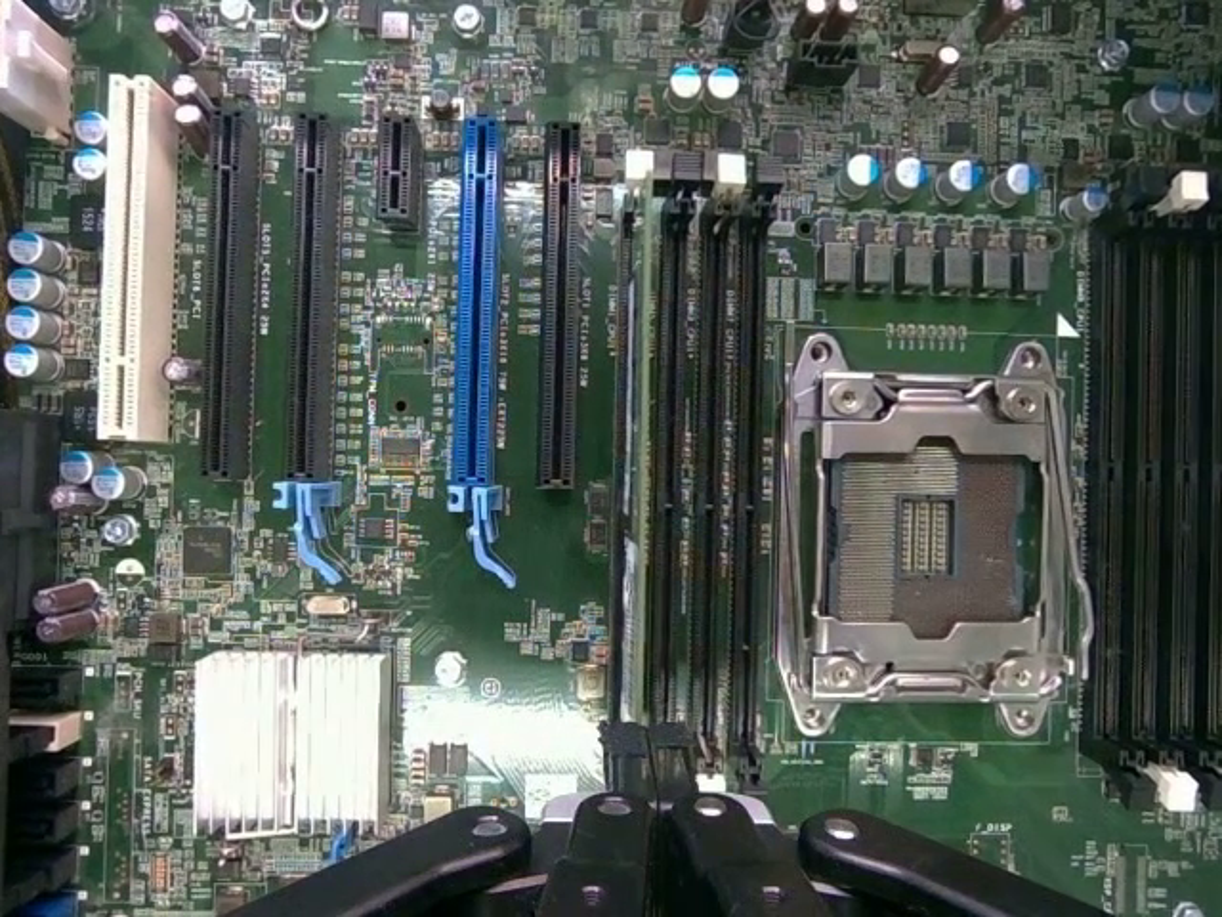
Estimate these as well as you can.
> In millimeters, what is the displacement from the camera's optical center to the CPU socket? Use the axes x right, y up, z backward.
(84, -27, -196)
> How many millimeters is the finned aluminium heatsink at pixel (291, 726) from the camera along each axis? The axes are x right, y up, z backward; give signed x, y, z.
(-78, -63, -182)
